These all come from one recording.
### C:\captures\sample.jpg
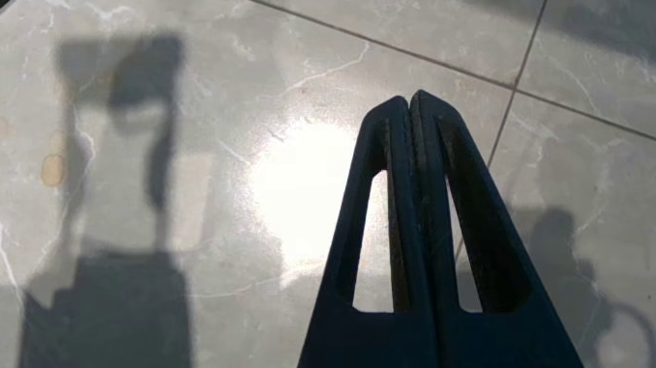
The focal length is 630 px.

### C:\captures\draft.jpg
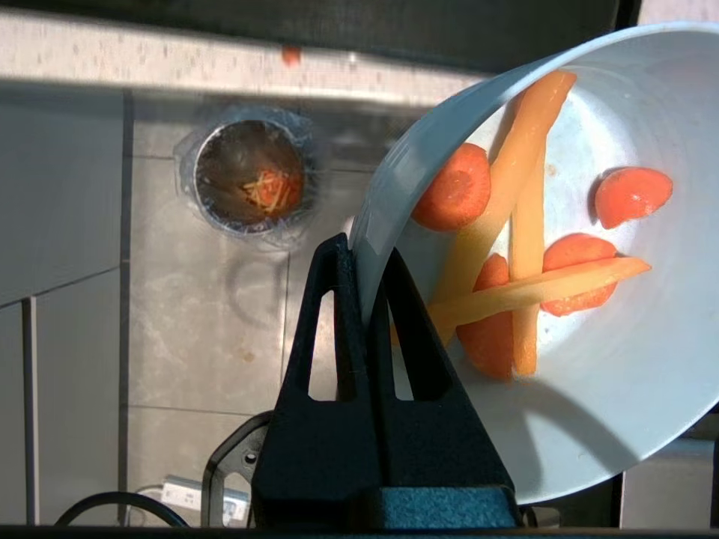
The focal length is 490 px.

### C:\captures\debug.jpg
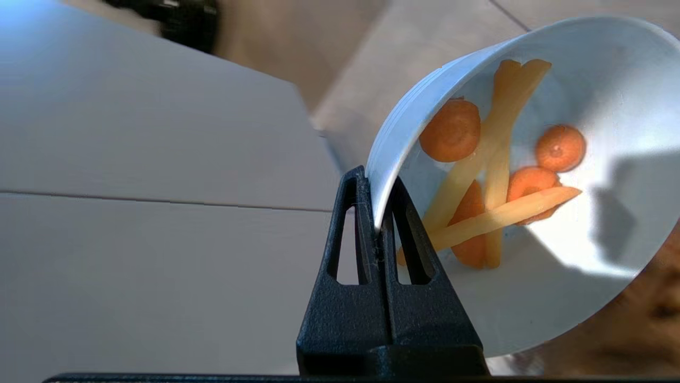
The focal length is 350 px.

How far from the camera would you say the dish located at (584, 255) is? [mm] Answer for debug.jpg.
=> 152 millimeters.
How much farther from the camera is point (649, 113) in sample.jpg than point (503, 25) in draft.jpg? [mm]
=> 313 millimeters.
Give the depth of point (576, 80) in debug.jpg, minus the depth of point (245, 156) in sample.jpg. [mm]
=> -514 millimeters.
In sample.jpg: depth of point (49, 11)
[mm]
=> 670 millimeters.
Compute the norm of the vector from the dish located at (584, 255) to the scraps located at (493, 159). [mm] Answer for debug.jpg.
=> 64 millimeters.
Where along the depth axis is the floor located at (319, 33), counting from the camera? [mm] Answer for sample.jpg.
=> 636 millimeters.
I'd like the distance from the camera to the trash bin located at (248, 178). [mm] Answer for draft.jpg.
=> 947 millimeters.
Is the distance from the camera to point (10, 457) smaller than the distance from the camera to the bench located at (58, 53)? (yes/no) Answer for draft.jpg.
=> No.
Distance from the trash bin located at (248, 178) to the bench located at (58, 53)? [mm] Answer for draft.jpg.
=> 684 millimeters.
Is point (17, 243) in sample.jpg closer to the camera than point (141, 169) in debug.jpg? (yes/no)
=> No.
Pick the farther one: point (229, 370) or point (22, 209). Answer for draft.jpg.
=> Point (229, 370).
